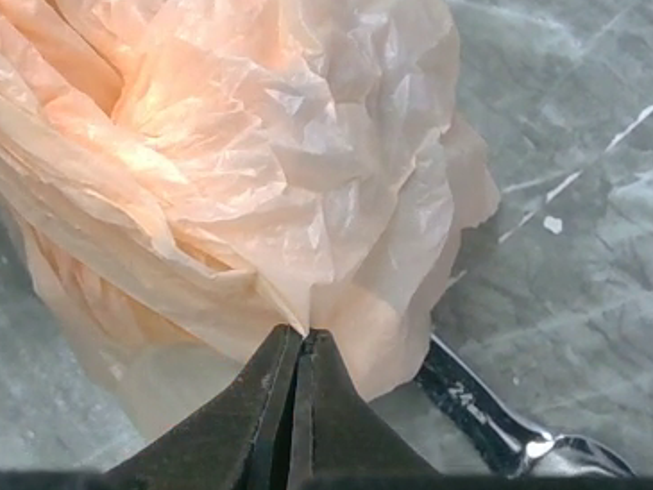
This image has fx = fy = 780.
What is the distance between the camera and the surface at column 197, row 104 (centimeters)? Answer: 14.1 centimeters
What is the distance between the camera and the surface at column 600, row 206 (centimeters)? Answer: 29.3 centimeters
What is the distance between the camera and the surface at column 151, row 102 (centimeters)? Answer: 14.1 centimeters
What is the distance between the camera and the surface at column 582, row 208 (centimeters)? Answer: 29.4 centimeters
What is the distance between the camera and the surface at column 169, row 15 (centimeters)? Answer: 14.3 centimeters
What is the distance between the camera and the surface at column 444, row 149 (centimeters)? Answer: 17.3 centimeters
